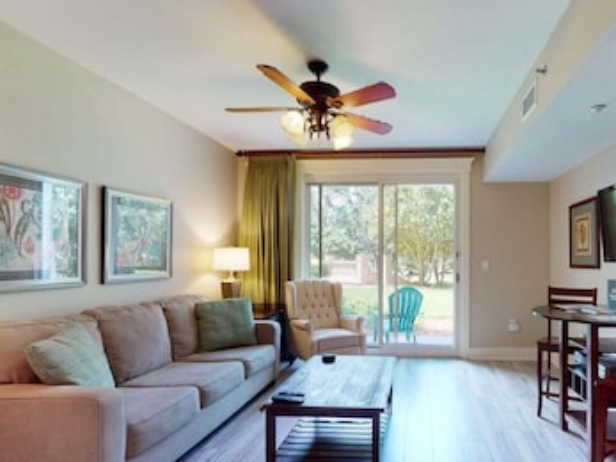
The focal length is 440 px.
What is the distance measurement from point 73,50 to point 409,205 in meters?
3.48

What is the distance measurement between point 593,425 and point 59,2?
3.66m

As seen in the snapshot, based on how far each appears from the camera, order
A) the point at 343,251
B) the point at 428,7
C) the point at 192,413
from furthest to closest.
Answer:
1. the point at 343,251
2. the point at 192,413
3. the point at 428,7

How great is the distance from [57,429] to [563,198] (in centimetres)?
465

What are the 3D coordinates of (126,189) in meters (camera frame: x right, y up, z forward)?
(-1.35, 0.31, 3.90)

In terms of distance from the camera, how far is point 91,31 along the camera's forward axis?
116 inches

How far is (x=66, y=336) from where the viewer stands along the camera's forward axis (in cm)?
266

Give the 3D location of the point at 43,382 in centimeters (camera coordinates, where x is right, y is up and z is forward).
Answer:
(-122, -74, 242)

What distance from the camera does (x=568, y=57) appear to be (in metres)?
2.04

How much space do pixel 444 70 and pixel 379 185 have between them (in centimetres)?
248

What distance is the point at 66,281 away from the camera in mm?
3319

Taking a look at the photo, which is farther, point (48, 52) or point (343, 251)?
point (343, 251)

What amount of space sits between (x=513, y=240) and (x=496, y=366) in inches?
59.3

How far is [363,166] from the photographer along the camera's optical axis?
17.6ft

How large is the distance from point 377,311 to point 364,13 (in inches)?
146

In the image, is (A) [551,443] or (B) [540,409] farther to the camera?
(B) [540,409]

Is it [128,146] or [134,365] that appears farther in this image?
[128,146]

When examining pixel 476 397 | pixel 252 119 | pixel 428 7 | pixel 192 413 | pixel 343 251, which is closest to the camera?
pixel 428 7

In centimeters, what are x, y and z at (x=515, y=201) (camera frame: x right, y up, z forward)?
(252, 36, 494)

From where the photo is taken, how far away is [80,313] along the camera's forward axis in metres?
3.33

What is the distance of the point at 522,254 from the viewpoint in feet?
16.0

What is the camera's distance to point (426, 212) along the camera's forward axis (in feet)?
17.2

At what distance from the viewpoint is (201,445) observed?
301 centimetres
